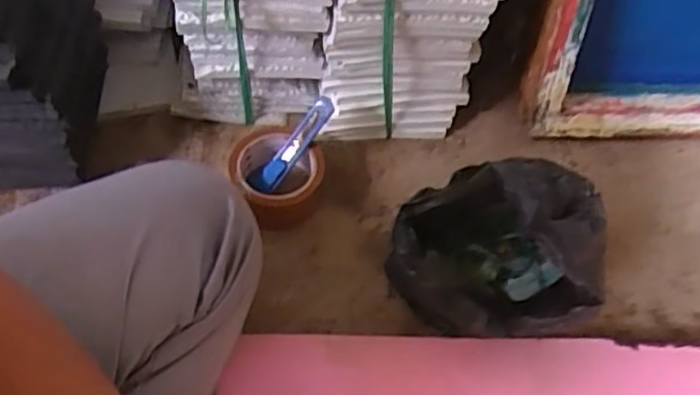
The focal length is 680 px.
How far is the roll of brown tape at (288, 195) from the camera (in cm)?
71.7
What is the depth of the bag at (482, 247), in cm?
62.3
